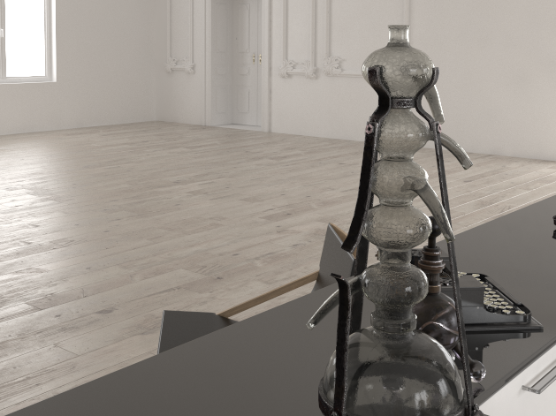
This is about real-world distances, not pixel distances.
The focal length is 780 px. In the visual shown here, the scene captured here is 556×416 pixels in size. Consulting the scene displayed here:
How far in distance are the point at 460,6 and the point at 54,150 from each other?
600cm

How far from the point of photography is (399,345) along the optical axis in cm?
118

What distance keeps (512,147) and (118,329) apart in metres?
7.61

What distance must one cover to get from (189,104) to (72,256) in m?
9.04

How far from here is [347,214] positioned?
7012 millimetres

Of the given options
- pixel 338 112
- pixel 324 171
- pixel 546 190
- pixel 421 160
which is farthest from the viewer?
pixel 338 112

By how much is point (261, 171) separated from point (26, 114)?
5.47m

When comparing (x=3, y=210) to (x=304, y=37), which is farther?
(x=304, y=37)

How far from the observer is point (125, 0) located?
14.0 meters

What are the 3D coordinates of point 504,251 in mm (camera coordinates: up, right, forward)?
(-128, 686, 2415)

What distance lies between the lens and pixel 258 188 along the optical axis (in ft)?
26.8

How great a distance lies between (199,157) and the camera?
10.3 meters

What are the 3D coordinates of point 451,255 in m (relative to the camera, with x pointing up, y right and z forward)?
(-0.07, 0.25, 1.14)

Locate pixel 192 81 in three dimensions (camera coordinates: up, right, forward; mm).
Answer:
(2317, -1581, 14218)

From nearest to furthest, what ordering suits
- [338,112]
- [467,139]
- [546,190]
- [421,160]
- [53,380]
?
[53,380] < [546,190] < [421,160] < [467,139] < [338,112]

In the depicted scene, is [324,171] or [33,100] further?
[33,100]

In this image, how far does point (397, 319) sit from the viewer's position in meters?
1.18

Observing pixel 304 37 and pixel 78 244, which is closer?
pixel 78 244

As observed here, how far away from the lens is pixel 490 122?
1069 centimetres

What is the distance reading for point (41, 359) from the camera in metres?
3.85

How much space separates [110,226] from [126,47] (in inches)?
332

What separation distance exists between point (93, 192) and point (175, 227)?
1790 millimetres

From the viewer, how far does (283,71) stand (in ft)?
41.8
